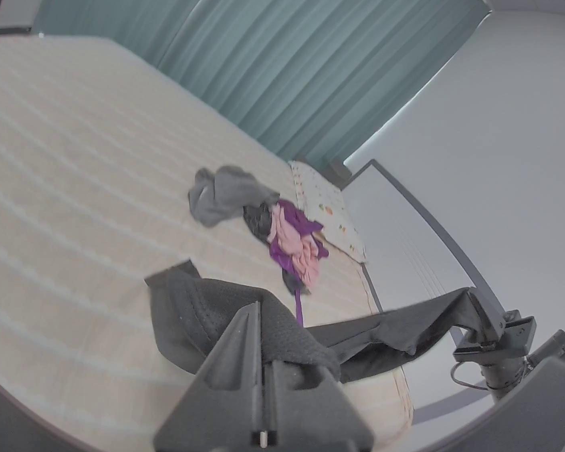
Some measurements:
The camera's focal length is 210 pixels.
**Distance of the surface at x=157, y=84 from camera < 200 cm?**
yes

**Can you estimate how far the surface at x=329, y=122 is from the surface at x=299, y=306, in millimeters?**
About 1494 mm apart.

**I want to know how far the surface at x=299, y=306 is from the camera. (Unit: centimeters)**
55.2 cm from the camera.

